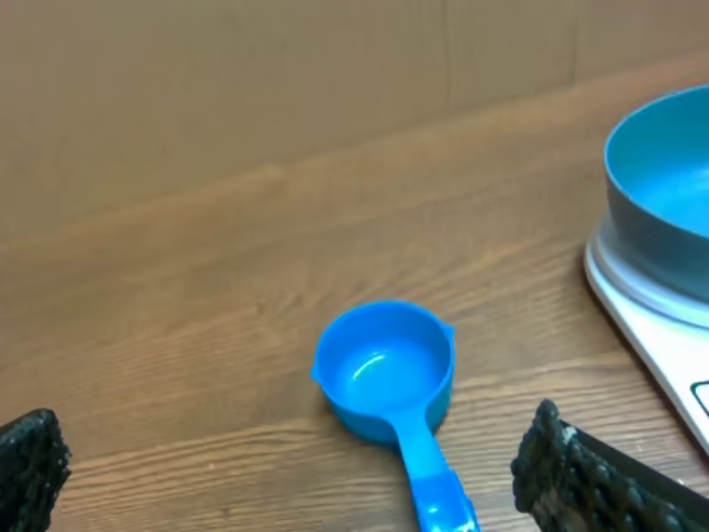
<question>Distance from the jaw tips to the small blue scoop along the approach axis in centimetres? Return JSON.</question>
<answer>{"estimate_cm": 21.2}</answer>
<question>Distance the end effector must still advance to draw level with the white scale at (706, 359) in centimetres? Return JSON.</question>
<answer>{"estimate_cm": 14.7}</answer>
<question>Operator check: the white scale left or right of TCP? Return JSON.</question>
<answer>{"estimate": "right"}</answer>
